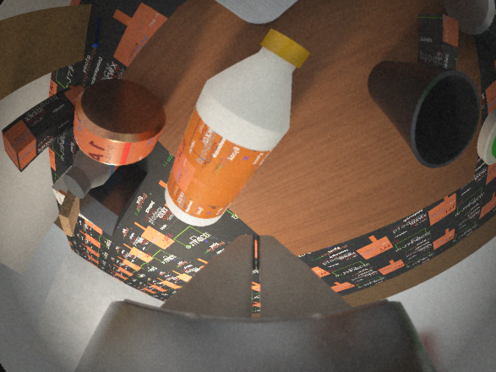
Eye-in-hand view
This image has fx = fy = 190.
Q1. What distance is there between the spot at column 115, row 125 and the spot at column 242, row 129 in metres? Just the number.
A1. 0.09

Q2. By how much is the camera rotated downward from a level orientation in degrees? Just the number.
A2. 48

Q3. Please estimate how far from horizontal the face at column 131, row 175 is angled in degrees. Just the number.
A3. 90

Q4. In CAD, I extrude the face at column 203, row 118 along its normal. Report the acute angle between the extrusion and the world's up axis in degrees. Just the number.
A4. 40

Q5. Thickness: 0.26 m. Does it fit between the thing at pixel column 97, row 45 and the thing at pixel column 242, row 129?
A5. no

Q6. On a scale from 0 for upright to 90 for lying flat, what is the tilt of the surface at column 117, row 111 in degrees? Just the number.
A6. 0

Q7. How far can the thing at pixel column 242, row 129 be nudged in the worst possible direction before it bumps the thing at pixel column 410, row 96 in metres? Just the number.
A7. 0.06

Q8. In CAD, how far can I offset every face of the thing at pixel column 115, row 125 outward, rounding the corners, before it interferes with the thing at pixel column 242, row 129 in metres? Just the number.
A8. 0.02

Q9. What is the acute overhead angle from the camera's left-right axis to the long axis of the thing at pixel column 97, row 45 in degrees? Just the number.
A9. 73

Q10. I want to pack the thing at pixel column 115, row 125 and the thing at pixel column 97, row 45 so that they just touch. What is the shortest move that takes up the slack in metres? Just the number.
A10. 0.05

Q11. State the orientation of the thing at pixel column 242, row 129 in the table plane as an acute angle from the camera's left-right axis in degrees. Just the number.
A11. 61

